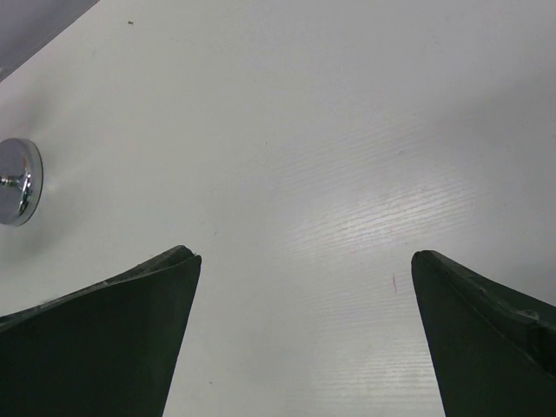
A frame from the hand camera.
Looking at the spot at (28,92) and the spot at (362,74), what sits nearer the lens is the spot at (362,74).
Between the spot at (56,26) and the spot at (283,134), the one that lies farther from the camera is the spot at (56,26).
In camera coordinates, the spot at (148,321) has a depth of 105 mm.
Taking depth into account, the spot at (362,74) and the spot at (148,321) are 312 mm apart.
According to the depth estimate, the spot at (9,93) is 703 mm from the camera.
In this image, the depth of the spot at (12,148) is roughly 648 mm.
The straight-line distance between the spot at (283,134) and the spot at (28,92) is 527 mm.
